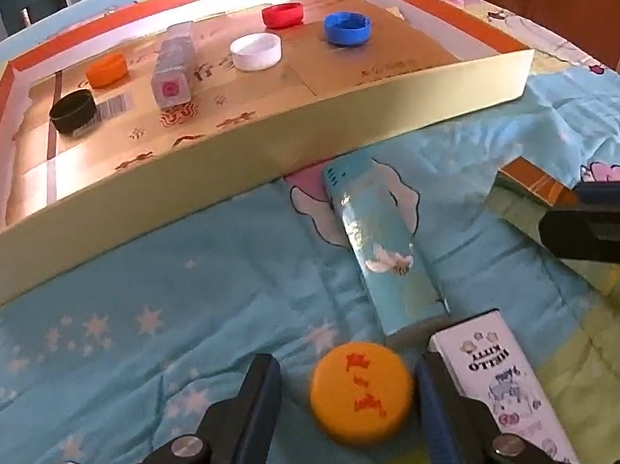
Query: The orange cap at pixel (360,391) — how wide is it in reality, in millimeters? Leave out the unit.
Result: 28
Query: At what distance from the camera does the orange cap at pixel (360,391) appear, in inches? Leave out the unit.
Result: 4.4
